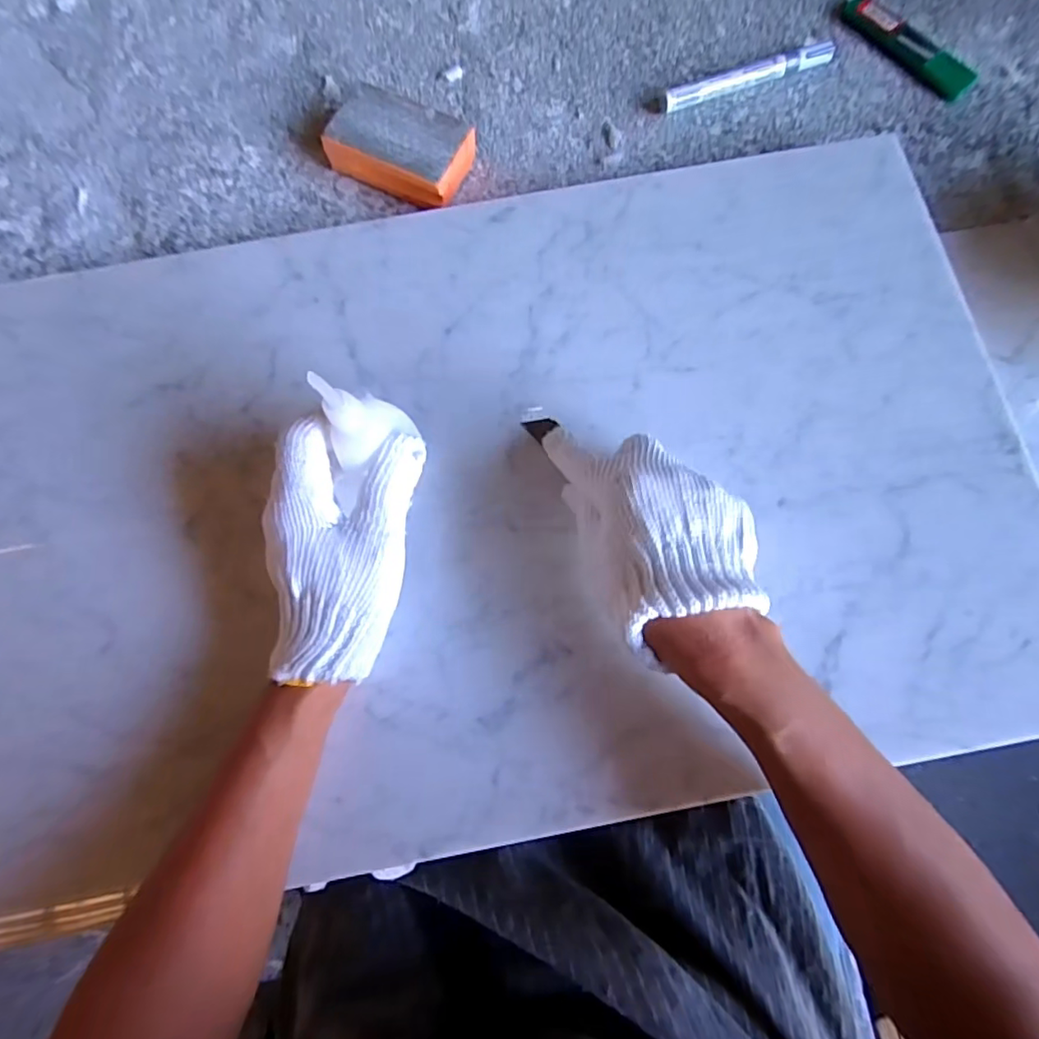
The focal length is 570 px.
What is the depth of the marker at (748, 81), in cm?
43.8
